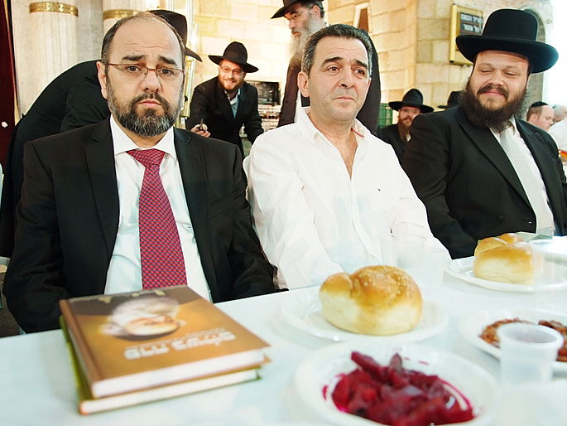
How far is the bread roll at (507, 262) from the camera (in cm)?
99.0
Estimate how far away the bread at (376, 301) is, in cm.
72.9
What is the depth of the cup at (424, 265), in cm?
96.4
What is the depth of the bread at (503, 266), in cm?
99.0
